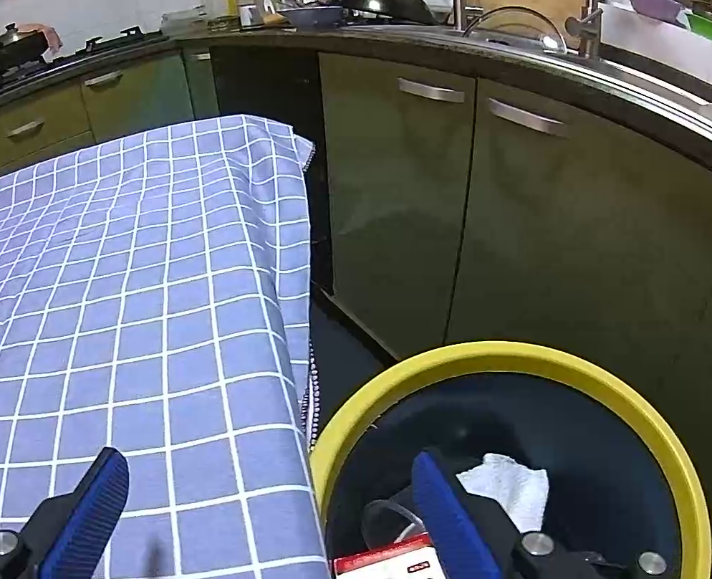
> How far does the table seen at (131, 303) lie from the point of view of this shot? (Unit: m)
Looks like 0.223 m.
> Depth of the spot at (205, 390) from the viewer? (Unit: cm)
About 17.6 cm.
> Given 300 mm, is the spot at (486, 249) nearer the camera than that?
No.
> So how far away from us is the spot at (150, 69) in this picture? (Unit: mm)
I'd estimate 1341 mm.
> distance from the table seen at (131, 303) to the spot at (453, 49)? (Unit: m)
approx 0.581 m
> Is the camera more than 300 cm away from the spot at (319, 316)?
No.
